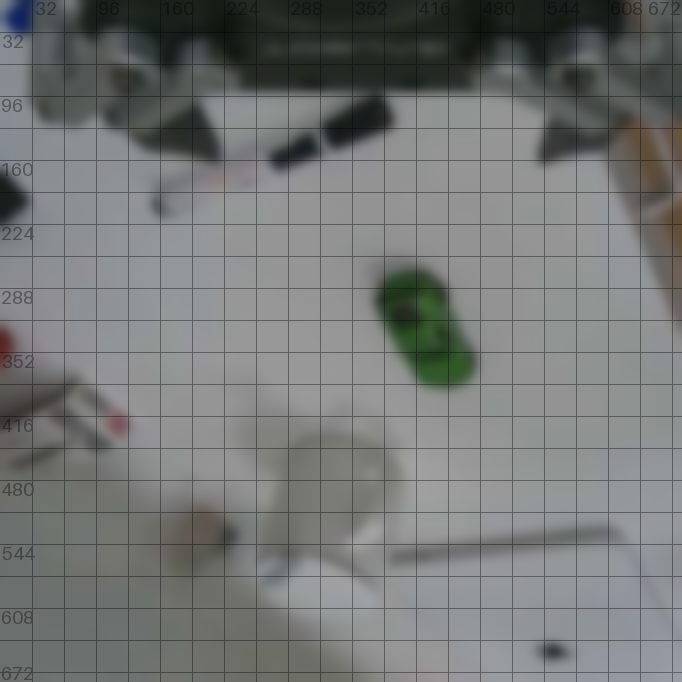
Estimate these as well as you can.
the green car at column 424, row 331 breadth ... 38 millimeters.
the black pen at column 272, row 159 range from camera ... 333 millimeters.
